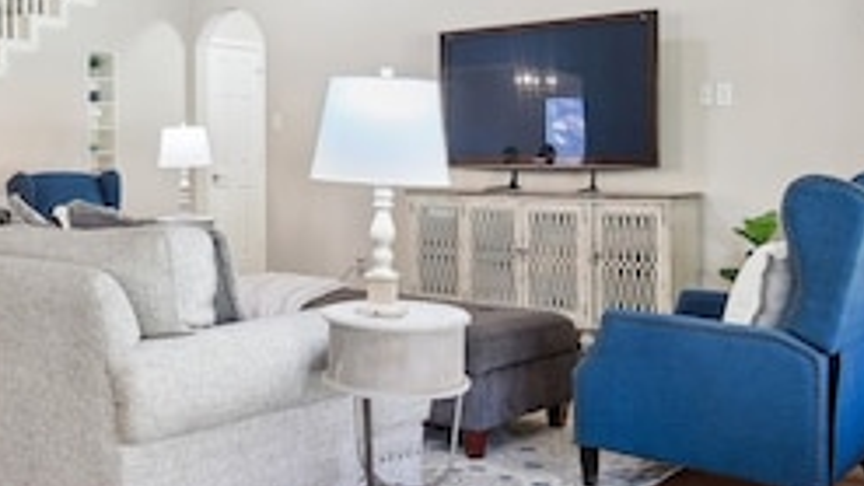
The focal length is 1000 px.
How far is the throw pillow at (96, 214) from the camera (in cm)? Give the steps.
Opposite edges: (56, 216), (147, 220)
True size ≈ 27.3 cm
Size in pixels = sqrt((147 - 56)^2 + (220 - 216)^2) = 91 px
Distance = focal length * true size / size in pixels = 1000 * 27.3 / 91 = 300.0 cm
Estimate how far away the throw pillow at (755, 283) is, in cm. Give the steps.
Opposite edges: (774, 239), (755, 326)
True size ≈ 26.1 cm
Size in pixels = sqrt((774 - 755)^2 + (326 - 239)^2) = 89 px
Distance = focal length * true size / size in pixels = 1000 * 26.1 / 89 = 293.3 cm
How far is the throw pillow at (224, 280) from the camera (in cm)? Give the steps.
Opposite edges: (213, 221), (221, 324)
True size ≈ 27.5 cm
Size in pixels = sqrt((221 - 213)^2 + (324 - 221)^2) = 103 px
Distance = focal length * true size / size in pixels = 1000 * 27.5 / 103 = 267.0 cm
